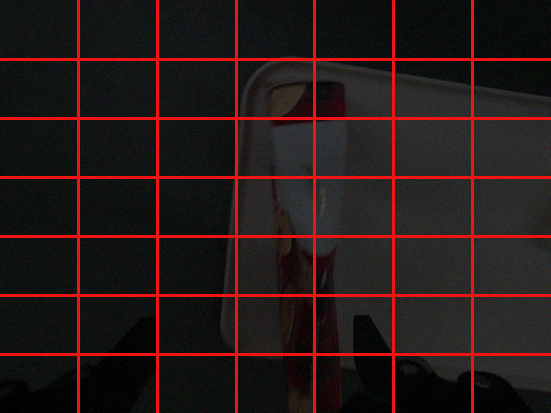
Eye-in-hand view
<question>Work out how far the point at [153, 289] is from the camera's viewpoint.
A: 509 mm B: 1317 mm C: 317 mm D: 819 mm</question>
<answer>C</answer>
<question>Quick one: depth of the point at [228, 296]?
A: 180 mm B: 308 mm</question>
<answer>B</answer>
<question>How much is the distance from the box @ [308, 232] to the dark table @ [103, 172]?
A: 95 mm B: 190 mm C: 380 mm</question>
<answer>B</answer>
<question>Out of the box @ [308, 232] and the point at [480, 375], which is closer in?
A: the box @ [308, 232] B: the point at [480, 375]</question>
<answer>B</answer>
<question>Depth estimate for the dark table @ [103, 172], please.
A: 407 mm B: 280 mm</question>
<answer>B</answer>
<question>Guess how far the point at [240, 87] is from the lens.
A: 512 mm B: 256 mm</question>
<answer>B</answer>
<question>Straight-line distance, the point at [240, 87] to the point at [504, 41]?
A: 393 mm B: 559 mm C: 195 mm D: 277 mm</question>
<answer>C</answer>
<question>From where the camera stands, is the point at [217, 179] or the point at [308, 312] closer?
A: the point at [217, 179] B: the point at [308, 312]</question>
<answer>B</answer>
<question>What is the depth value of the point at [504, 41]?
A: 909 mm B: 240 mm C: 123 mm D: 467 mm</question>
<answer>B</answer>
